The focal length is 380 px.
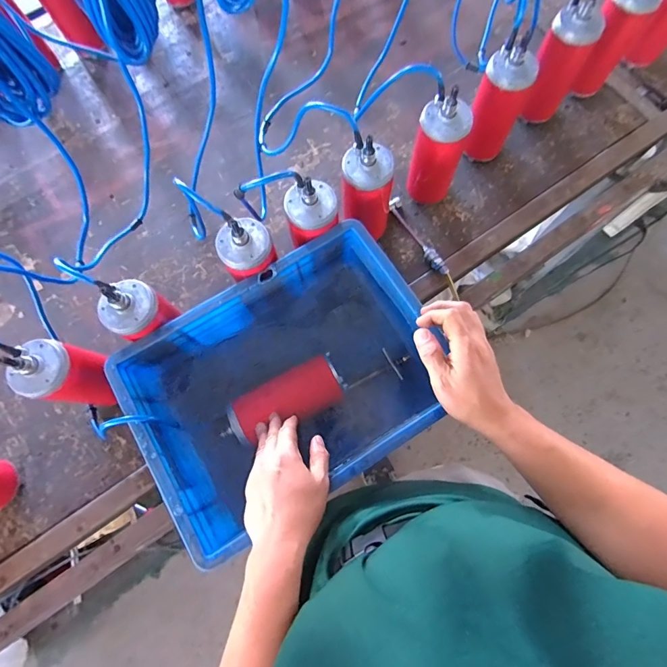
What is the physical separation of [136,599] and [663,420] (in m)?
1.84

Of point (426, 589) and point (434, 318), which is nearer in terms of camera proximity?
point (426, 589)

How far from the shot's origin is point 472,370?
0.42 m

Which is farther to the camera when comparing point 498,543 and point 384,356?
point 384,356

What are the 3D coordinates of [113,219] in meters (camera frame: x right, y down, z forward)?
(-0.414, -0.214, 0.720)

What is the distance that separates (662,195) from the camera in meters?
0.78

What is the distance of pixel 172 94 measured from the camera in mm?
796

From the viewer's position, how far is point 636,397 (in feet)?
4.35

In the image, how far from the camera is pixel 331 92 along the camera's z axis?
78.7cm

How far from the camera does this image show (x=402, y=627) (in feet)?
0.90

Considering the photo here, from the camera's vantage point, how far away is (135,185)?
29.25 inches

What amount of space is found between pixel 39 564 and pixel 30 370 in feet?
1.08

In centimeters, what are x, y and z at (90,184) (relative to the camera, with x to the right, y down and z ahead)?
(-46.9, -28.7, 73.9)

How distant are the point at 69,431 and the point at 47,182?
484 mm

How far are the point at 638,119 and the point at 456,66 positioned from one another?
36.6 centimetres

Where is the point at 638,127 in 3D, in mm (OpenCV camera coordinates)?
(585, -395, 736)

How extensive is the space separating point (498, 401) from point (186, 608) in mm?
1347

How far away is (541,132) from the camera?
2.459 ft

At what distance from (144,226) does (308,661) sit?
69.6cm

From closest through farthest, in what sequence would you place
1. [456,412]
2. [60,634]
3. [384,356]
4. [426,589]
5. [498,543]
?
[426,589] < [498,543] < [456,412] < [384,356] < [60,634]

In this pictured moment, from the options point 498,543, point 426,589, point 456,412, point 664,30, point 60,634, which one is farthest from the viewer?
point 60,634

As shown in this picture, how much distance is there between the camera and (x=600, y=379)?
1359 mm

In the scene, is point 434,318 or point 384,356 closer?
point 434,318
